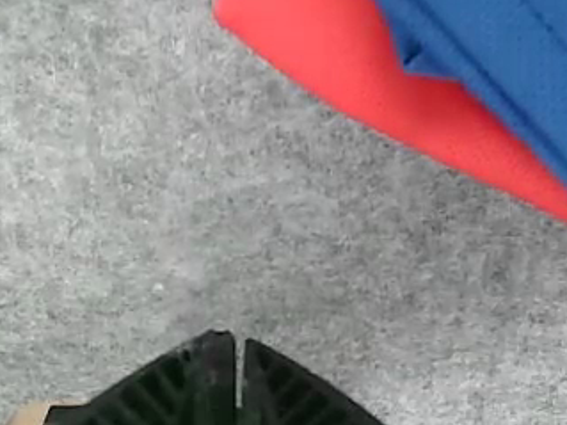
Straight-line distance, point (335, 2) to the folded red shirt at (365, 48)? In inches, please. 0.4 inches
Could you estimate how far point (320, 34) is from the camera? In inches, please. 5.6 inches
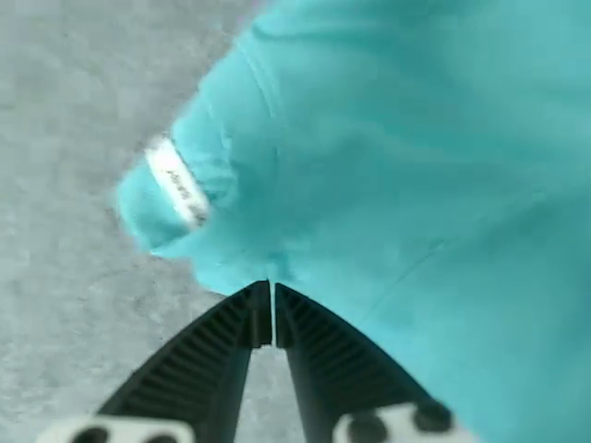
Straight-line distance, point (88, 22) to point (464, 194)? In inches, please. 7.0 inches
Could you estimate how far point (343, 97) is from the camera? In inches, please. 6.1 inches
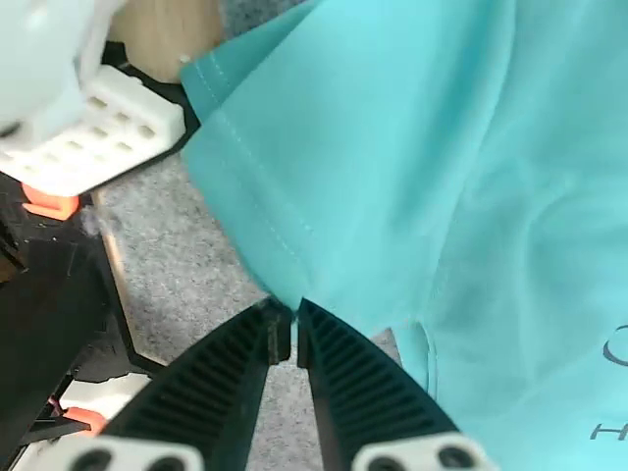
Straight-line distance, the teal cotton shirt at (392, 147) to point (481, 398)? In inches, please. 5.4 inches
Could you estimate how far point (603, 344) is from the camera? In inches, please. 7.7 inches
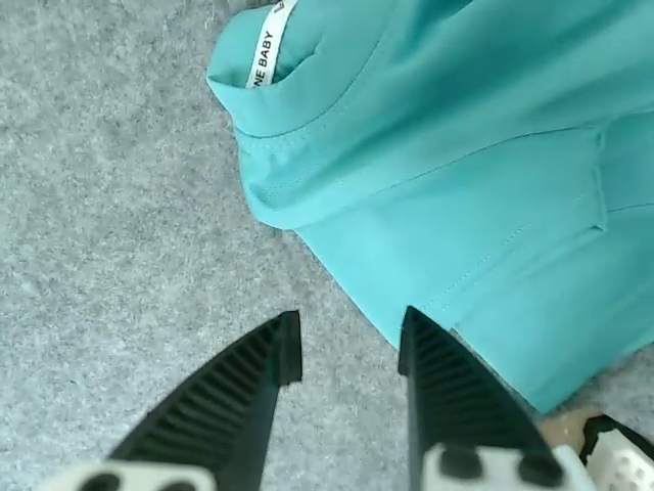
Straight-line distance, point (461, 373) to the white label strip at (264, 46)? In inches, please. 6.3 inches
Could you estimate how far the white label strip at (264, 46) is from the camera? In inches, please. 7.9 inches
